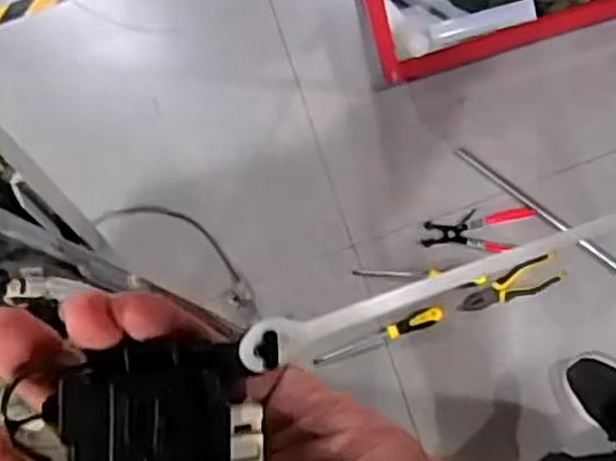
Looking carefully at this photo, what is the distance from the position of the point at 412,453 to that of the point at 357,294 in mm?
1070

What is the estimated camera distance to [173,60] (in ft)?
4.882

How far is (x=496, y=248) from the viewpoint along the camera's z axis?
1.240 m

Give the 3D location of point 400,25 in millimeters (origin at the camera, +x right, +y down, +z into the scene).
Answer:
(170, -372, 1291)

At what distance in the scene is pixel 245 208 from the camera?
1322 mm

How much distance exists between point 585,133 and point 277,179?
0.555m

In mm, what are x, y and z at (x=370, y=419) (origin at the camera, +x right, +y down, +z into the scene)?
(21, 62, 238)

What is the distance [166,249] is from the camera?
1366 mm

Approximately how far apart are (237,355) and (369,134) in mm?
1132

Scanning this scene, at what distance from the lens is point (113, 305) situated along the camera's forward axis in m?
0.202

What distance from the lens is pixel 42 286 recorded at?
66.7cm

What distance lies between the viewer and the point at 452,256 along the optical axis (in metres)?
1.268

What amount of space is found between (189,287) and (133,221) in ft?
0.564

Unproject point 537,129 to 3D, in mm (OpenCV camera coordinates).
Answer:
(417, -183, 1255)

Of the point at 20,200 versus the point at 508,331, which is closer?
the point at 20,200

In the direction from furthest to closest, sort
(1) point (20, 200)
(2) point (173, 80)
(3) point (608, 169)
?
(2) point (173, 80)
(3) point (608, 169)
(1) point (20, 200)

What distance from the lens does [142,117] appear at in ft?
4.850

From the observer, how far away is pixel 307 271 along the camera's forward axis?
51.29 inches

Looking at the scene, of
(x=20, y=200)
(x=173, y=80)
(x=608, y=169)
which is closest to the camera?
(x=20, y=200)

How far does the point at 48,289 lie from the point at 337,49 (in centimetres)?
99.3

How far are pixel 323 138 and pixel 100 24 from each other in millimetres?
500

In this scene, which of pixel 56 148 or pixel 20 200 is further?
pixel 56 148

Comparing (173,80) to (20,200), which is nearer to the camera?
(20,200)
